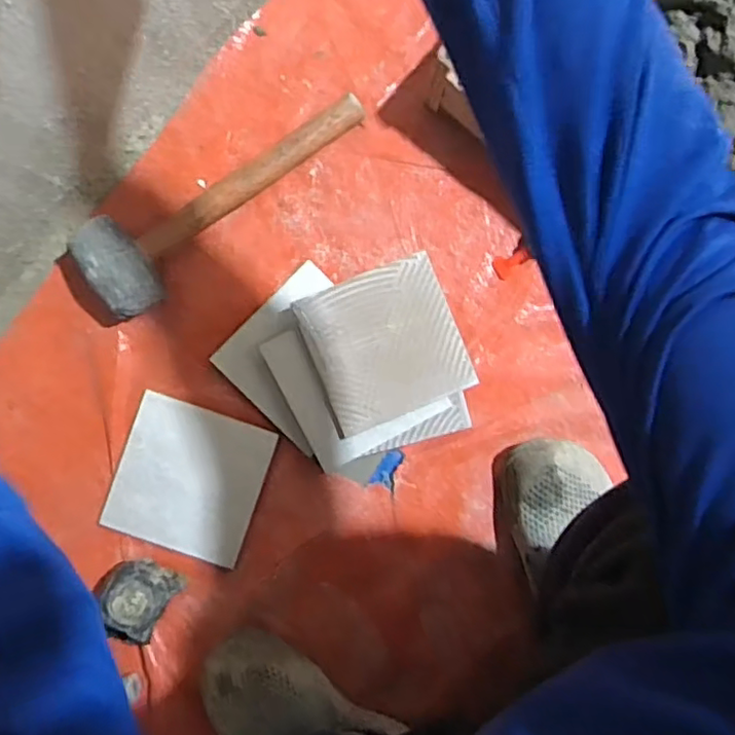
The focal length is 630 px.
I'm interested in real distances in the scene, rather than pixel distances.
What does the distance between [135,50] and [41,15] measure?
0.110 m

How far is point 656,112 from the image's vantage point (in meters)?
0.254

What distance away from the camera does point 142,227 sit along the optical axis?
678mm

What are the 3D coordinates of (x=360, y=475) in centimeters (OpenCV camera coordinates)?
(-0.7, 11.5, 67.6)

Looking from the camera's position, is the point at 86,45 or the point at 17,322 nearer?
the point at 86,45

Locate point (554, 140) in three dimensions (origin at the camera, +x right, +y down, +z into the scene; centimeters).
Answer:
(8.0, -9.8, 26.4)

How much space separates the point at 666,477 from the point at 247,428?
0.498 m

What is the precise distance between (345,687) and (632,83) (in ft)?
2.127

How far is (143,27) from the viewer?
55.9 centimetres

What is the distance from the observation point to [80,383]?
68.4 centimetres

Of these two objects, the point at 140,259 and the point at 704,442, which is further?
the point at 140,259

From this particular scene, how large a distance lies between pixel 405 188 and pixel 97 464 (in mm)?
447

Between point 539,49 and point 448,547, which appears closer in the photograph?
point 539,49

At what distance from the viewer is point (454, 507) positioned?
675mm

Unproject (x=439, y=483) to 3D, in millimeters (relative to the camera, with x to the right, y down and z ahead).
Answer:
(78, 124, 676)

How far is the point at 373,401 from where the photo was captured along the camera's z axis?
641 millimetres

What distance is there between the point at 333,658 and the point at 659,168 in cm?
60.8

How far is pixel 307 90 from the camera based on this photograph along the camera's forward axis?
0.673 meters

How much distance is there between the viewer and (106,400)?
0.682 meters

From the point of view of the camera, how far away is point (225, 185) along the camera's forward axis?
641 mm

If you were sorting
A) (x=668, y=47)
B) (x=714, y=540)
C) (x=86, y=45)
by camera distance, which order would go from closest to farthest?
(x=714, y=540) → (x=668, y=47) → (x=86, y=45)

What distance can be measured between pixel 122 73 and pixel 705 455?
1.922 feet

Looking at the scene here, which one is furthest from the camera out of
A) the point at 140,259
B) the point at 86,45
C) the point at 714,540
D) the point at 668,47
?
the point at 140,259
